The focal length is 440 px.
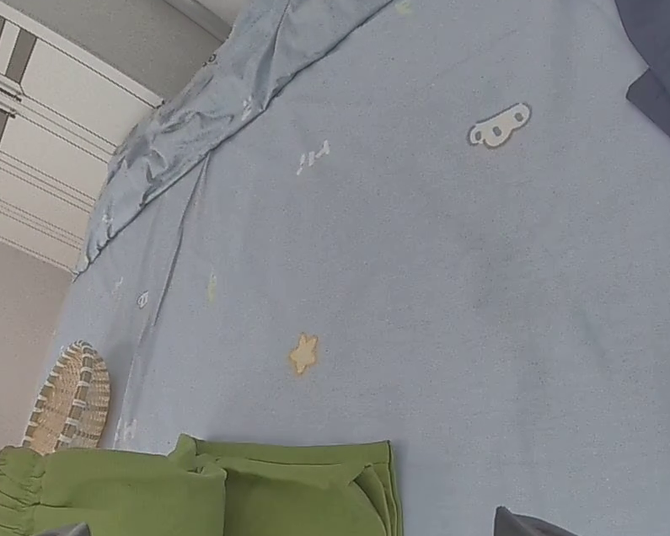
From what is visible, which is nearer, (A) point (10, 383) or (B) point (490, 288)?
(B) point (490, 288)

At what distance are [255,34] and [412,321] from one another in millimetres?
662

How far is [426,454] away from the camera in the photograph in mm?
242

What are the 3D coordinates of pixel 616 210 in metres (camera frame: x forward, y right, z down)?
(0.230, 0.161, -0.035)

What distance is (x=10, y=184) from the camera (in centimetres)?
171.8

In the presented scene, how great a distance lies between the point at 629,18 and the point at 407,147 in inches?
8.09

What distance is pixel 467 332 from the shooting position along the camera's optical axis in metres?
0.26

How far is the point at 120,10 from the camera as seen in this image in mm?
1338

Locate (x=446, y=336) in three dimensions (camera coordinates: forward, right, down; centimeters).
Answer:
(27.3, 7.1, 4.2)

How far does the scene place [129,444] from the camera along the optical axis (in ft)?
1.67

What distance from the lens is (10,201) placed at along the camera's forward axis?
182.9 centimetres

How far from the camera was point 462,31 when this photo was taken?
16.03 inches

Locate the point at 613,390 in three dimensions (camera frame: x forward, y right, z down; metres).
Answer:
(0.190, 0.136, 0.056)

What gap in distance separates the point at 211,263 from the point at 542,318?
1.441 ft

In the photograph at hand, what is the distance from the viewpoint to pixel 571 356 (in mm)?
212

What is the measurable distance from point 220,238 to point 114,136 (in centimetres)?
123.1

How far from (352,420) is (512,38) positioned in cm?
34.2

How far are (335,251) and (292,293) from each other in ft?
0.19

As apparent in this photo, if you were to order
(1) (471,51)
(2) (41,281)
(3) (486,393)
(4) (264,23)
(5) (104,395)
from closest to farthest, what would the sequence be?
(3) (486,393) < (1) (471,51) < (5) (104,395) < (4) (264,23) < (2) (41,281)

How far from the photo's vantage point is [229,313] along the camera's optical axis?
18.77 inches

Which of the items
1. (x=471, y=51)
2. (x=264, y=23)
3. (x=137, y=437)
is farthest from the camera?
(x=264, y=23)

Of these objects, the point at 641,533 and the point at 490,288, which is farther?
the point at 490,288

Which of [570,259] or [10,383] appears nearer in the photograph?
[570,259]
